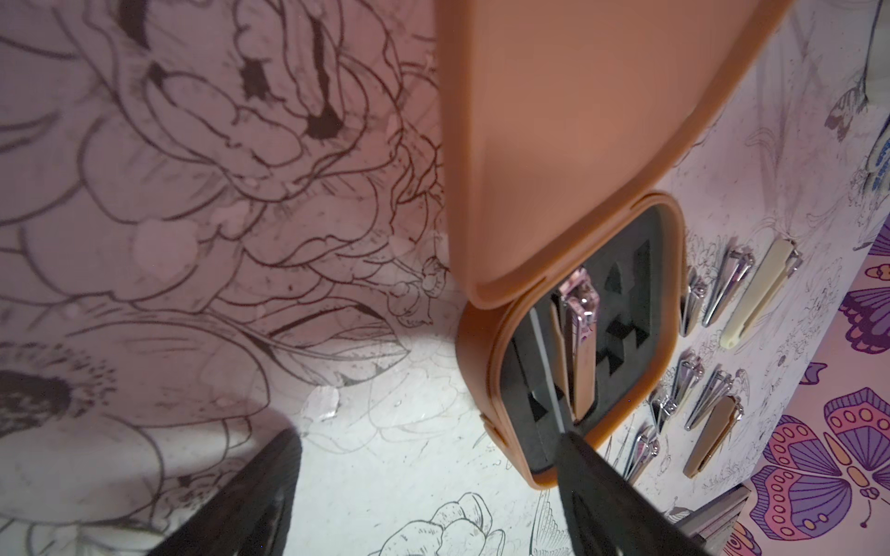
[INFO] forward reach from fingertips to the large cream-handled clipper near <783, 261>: 155 millimetres
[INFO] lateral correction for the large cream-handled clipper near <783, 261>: Right 271 millimetres
